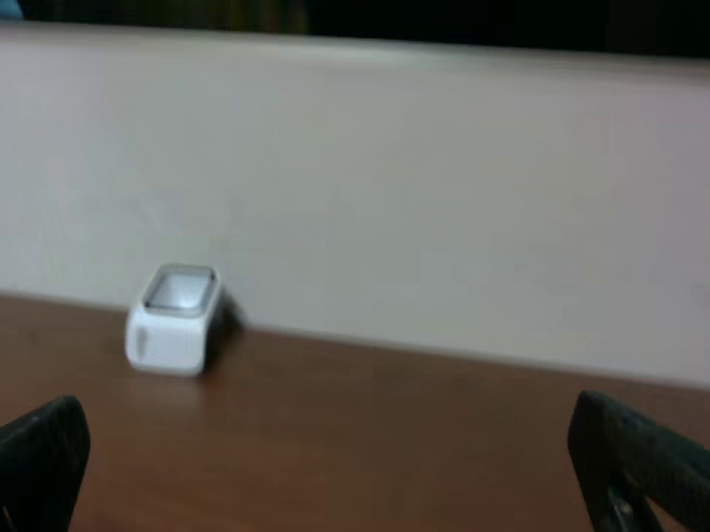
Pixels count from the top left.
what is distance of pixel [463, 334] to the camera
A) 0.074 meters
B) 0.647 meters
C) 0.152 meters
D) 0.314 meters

B)

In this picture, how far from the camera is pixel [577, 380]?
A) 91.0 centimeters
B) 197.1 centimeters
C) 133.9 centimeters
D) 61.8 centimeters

D)

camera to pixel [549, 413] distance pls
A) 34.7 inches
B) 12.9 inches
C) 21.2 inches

C)

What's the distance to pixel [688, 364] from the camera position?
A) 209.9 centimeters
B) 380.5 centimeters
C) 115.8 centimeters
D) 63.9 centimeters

D)

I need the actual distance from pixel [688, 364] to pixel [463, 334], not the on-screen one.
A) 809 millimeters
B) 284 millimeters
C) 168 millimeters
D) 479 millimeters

B)

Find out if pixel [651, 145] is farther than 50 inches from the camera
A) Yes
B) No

B)

